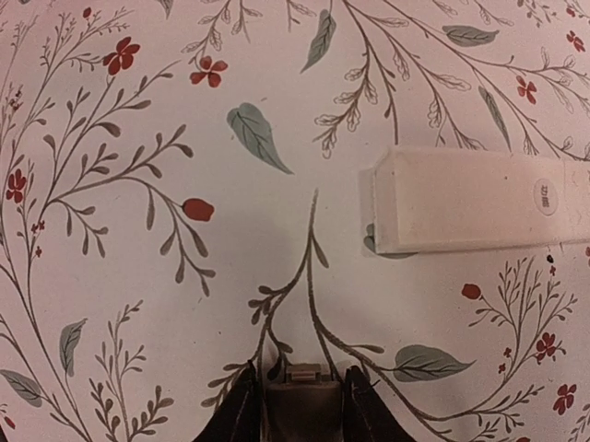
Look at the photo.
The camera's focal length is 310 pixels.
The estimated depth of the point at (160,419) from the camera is 9.3 cm.
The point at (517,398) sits 9.3 cm from the camera.
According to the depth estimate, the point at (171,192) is 10.3 cm from the camera.
